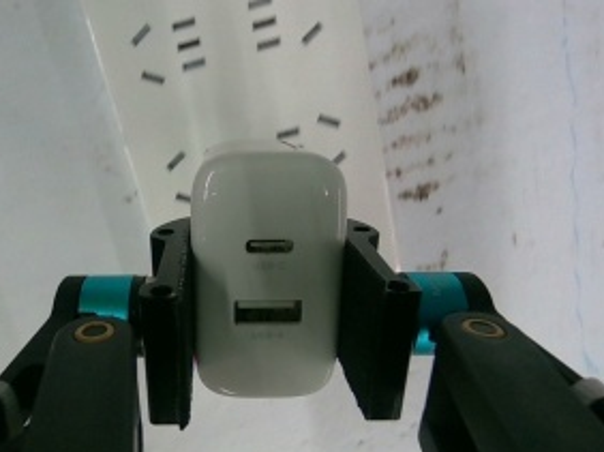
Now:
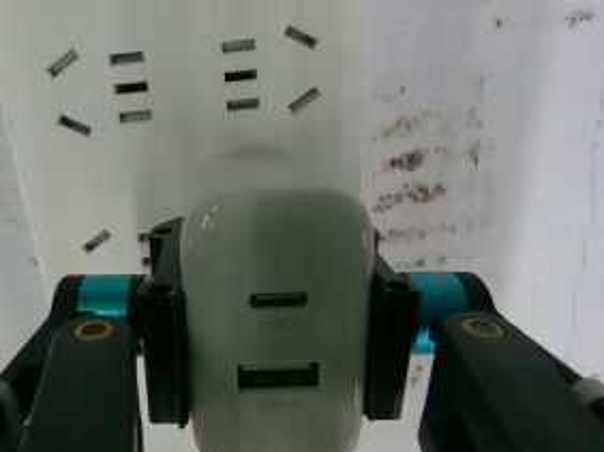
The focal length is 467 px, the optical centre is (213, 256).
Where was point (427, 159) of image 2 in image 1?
[422, 74]
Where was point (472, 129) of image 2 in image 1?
[456, 43]
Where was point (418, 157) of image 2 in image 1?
[414, 74]
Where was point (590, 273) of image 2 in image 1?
[582, 150]
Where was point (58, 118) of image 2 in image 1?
[141, 74]
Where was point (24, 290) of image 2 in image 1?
[121, 223]
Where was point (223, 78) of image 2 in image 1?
[252, 26]
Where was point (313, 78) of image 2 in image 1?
[317, 16]
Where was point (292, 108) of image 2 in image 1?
[305, 40]
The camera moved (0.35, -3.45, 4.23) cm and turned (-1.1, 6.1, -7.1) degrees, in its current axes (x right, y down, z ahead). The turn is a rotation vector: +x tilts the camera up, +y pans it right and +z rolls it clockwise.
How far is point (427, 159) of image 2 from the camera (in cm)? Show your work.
Match in image 1: (422, 74)
Lens distortion: small
With the camera's turn undone = (422, 74) rotated by (1.1, -6.1, 7.1) degrees = (386, 95)
Parallax in y = 95 - 159 = -64 px
Pixels from centre = 95 - 256 = -161 px
Depth = (focal length * move down - pixels from centre * move ahead) / parallax = (467 * (-3.45) - (-161) * 4.23) / (-64) = (-1611.15 - (-681.03)) / (-64) = -930.12 / (-64) = 14.5 cm
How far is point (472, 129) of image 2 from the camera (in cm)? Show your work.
Match in image 1: (456, 43)
Lens distortion: small
With the camera's turn undone = (456, 43) rotated by (1.1, -6.1, 7.1) degrees = (421, 71)
Parallax in y = 71 - 129 = -58 px
Pixels from centre = 71 - 256 = -185 px
Depth = (focal length * move down - pixels from centre * move ahead) / parallax = (467 * (-3.45) - (-185) * 4.23) / (-58) = (-1611.15 - (-782.55)) / (-58) = -828.6 / (-58) = 14.3 cm
